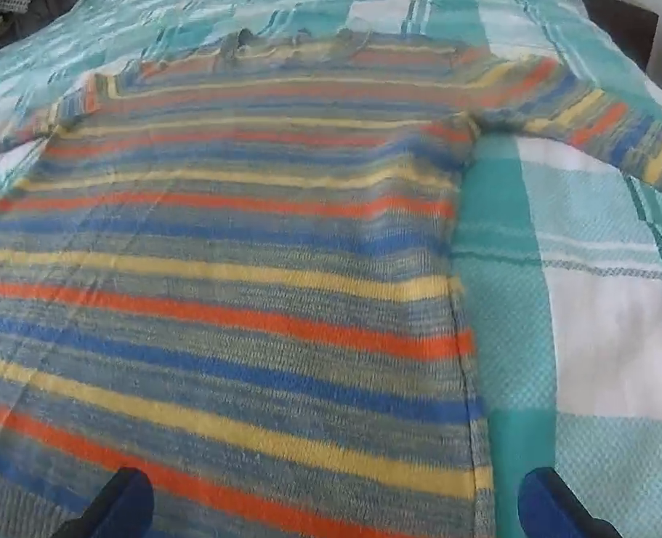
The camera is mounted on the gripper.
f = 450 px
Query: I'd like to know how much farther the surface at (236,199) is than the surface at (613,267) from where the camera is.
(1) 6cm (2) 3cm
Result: (1)
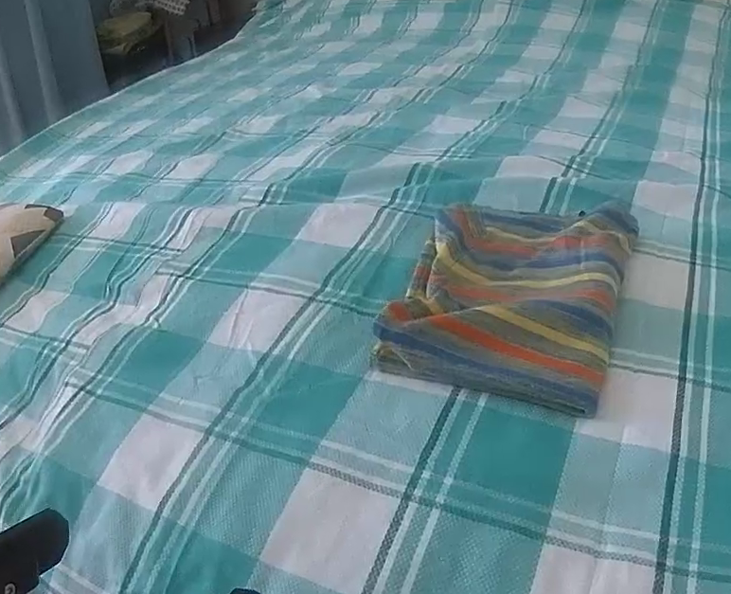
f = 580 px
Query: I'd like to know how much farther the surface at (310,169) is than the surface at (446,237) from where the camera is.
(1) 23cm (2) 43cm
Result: (1)
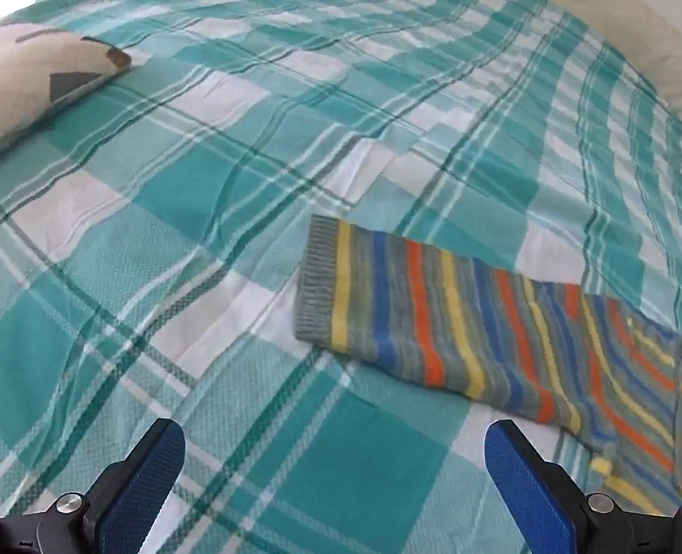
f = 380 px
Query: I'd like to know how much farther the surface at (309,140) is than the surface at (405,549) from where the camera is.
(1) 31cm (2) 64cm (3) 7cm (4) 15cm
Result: (4)
